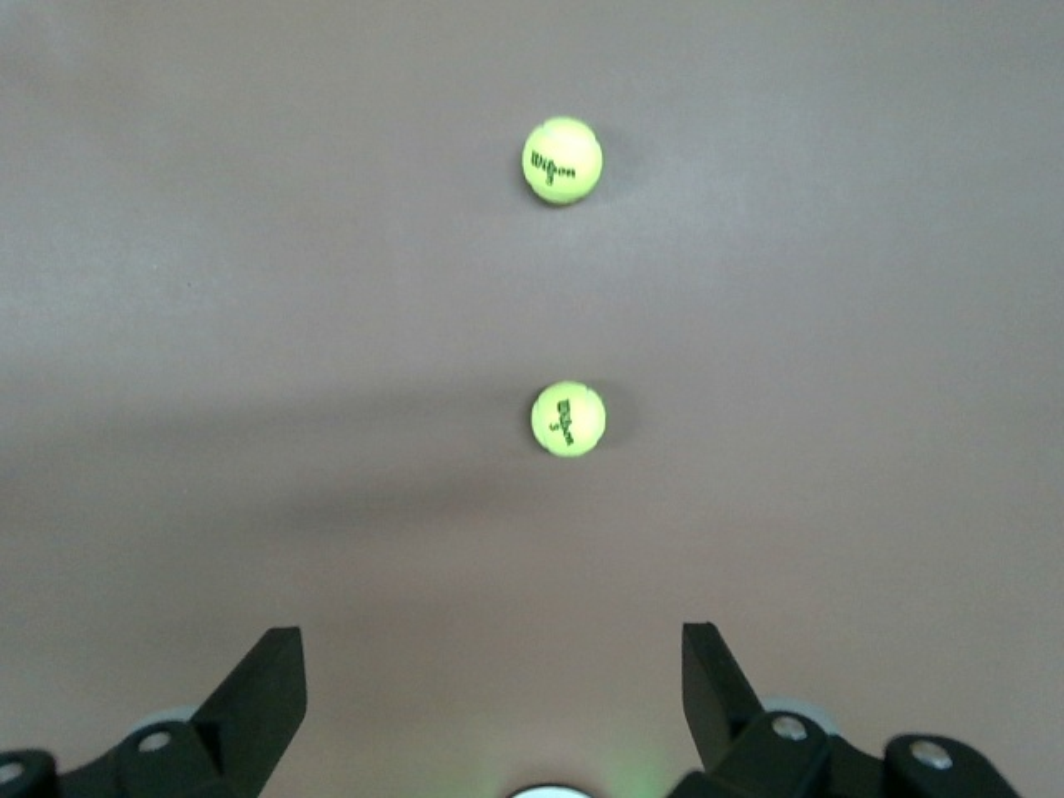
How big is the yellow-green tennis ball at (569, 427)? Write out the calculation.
Real span ≈ 6.8 cm
Opposite edges: (569, 381), (569, 456)
Span in pixels = 456 - 381 = 75 px
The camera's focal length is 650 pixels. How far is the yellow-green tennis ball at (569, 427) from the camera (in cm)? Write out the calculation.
Distance from the camera = focal length * real span / span in pixels = 650 * 6.8 / 75 = 58.9 cm
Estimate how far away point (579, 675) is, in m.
0.690
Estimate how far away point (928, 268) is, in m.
0.599
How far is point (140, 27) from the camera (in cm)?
58.0
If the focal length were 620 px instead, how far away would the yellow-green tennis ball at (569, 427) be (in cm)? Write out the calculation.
Distance from the camera = focal length * real span / span in pixels = 620 * 6.8 / 75 = 56.2 cm
